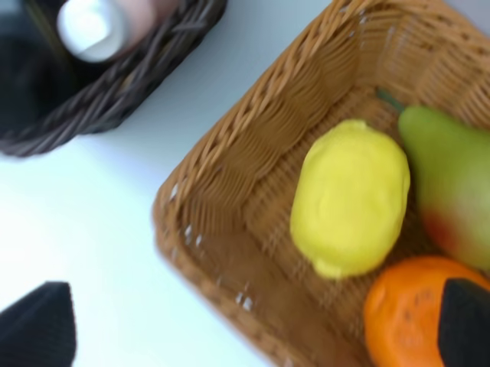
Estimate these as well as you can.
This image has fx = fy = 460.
What horizontal-and-vertical displacement aligns the gripper with the green pear located at (x=448, y=152)?
A. left: 9.5 cm, then up: 0.3 cm
B. right: 9.5 cm, then up: 0.3 cm
B. right: 9.5 cm, then up: 0.3 cm

Lateral offset direction of the bottle located at (x=97, y=30) relative to the TCP: left or right?
A. left
B. right
A. left

The tan basket located at (x=223, y=204): left or right of the hand?
A. left
B. right
A. left

